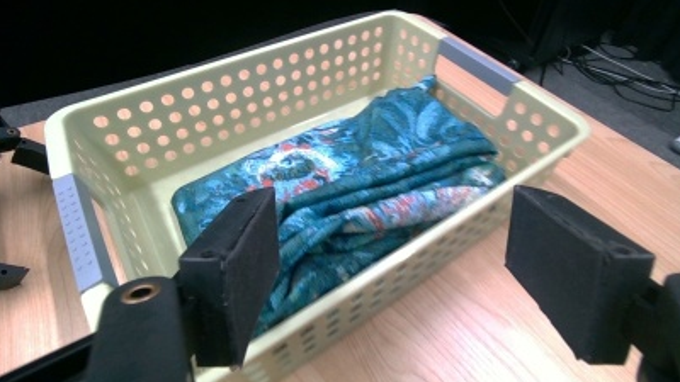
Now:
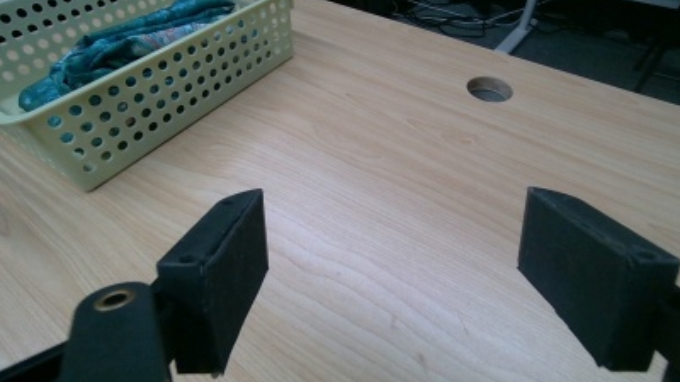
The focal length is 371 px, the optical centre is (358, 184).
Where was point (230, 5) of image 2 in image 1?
[490, 154]
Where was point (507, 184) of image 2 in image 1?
out of view
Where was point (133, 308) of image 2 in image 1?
on the gripper
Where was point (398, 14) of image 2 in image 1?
[567, 60]
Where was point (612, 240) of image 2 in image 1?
on the gripper
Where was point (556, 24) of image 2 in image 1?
out of view
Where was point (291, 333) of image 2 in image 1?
out of view
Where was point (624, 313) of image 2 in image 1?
on the gripper
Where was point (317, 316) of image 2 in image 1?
out of view
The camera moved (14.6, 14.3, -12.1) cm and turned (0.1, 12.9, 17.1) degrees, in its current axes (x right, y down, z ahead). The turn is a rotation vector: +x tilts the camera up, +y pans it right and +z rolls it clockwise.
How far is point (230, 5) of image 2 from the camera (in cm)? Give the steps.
Same point in image 1: (490, 154)
Lens distortion: small
Corrected for the turn = (490, 154) rotated by (-0.1, -12.9, -17.1) degrees = (389, 132)
Disparity in x = 389 - 230 = 159 px
Pixels from centre = 389 - 358 = 31 px
Depth = (focal length * move right - pixels from centre * move ahead) / disparity = (371 * 14.6 - 31 * (-12.1)) / 159 = (5416.6 - (-375.1)) / 159 = 5791.7 / 159 = 36.4 cm
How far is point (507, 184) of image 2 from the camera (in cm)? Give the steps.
Same point in image 1: out of view, so can't triangulate
Depth by eye: about 31.6 cm
